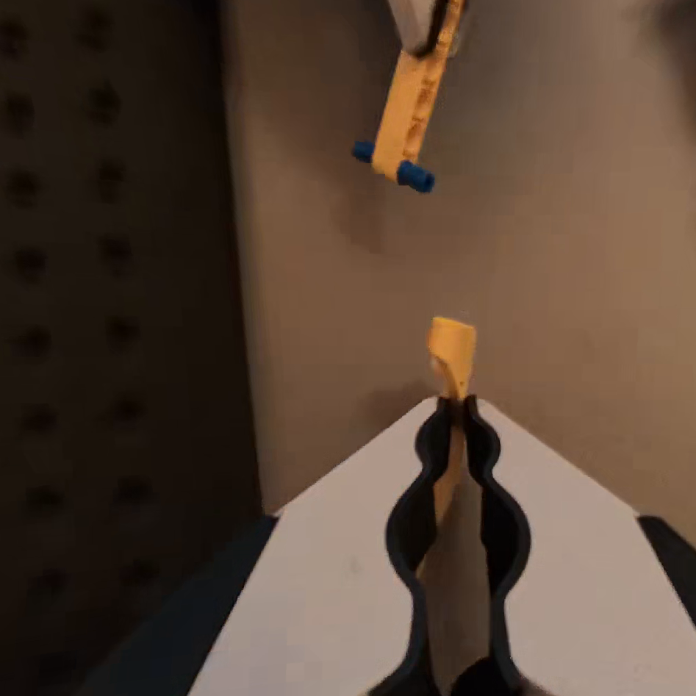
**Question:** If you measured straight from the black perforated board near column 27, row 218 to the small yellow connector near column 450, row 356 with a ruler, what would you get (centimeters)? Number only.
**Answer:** 12

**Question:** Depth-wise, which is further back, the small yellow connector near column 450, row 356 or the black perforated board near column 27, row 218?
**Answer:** black perforated board

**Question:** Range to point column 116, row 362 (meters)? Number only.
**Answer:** 0.17

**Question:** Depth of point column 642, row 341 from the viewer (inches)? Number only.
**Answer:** 6

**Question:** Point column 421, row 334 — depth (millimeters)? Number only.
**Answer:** 177

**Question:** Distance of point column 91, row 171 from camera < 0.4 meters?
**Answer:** Yes

